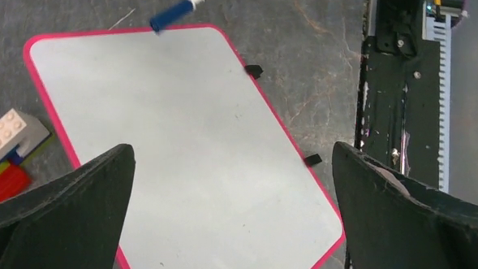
I need to move sideways to line up with the blue-capped white marker at (183, 8), and the move is 0.036 m to the left.
Only counting the approach direction, the blue-capped white marker at (183, 8) is forward of the fingertip plane by 0.144 m.
